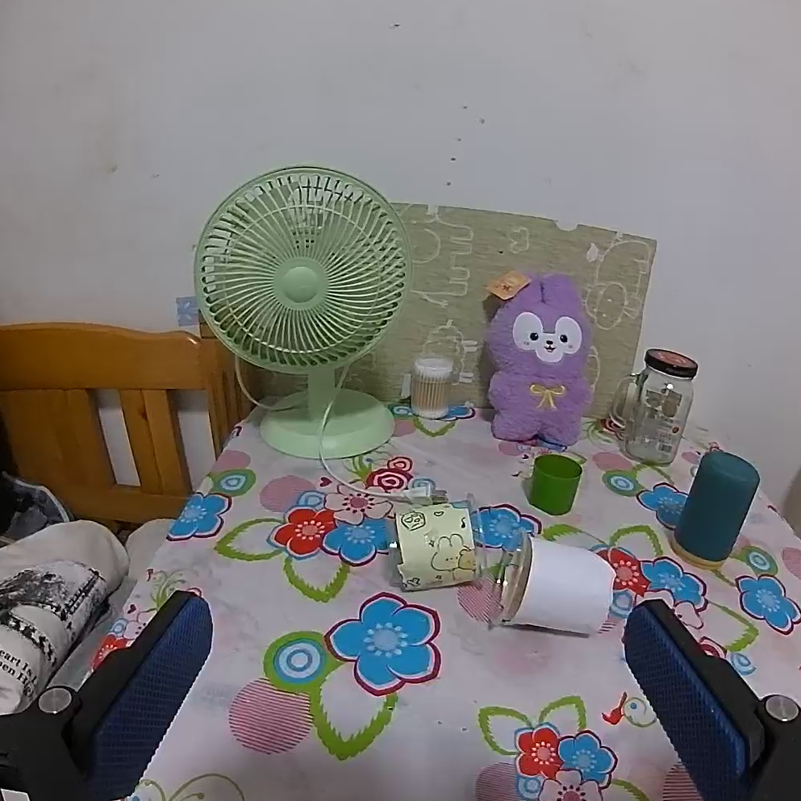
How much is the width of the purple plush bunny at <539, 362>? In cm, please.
13.4 cm, roughly.
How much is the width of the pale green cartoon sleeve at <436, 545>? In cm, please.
5.4 cm, roughly.
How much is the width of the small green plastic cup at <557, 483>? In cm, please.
5.4 cm, roughly.
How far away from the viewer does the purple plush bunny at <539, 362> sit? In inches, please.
It's 23.5 in away.
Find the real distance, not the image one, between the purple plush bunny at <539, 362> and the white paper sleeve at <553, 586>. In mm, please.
roughly 340 mm
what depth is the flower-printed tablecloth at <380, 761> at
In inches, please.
Its depth is about 10.3 in.
